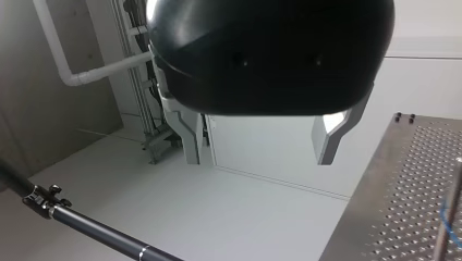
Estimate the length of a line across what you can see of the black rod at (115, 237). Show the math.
Actual size ≈ 2.7 cm
Endpoints: (111, 246), (118, 231)
Size in the image = √((118 - 111)² + (246 - 231)²) = 17 px
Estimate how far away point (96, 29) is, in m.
2.222
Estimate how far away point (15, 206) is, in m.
1.937
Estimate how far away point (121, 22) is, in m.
1.862
